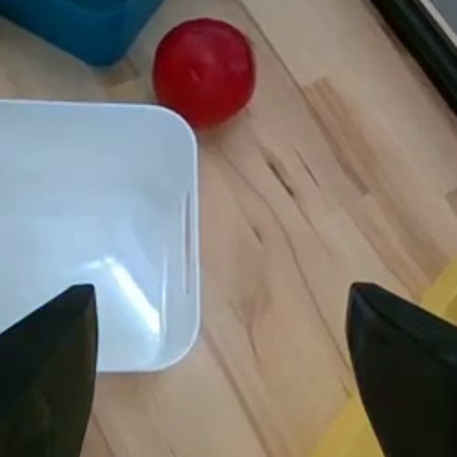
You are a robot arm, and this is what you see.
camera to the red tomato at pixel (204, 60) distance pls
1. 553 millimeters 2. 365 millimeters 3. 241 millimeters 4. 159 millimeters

2.

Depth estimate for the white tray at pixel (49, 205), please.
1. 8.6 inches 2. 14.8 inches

2.

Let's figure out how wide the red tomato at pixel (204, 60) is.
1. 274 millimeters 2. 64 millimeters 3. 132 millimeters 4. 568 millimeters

2.

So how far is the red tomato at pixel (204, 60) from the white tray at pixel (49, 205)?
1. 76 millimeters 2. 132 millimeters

2.

